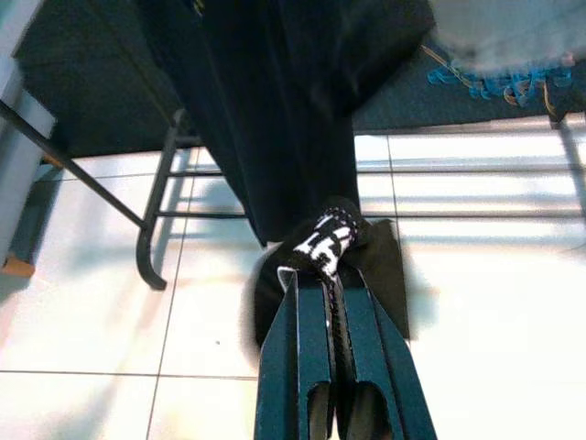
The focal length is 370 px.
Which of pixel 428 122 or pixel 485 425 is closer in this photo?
pixel 485 425

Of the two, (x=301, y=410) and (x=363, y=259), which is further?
(x=363, y=259)

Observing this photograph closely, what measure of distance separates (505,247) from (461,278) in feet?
0.389

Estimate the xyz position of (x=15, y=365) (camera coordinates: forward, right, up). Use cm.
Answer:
(75.3, -57.2, -30.4)

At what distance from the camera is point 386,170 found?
0.864 meters

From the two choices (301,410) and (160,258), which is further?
(160,258)

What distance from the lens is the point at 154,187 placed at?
821mm

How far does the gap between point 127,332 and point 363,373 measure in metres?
0.806

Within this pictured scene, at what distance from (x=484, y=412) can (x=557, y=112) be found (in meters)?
0.702

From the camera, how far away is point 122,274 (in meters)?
0.833

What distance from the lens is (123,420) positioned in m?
0.683

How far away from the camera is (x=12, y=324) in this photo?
0.791m

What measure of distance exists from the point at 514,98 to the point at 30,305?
123.3 centimetres

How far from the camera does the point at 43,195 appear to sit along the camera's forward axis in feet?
3.108

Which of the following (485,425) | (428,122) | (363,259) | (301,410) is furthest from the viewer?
(428,122)

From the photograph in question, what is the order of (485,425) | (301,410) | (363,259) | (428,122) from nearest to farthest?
(301,410)
(363,259)
(485,425)
(428,122)

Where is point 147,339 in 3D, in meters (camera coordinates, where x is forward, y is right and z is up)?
(0.748, -0.296, -0.250)

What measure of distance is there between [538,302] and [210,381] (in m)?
0.653

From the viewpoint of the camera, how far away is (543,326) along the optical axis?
678mm

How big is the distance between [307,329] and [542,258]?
0.832 metres

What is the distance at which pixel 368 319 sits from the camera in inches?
3.10

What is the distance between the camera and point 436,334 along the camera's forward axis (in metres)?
0.693

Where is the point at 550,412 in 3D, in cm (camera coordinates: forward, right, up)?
(61.7, 44.0, -32.9)
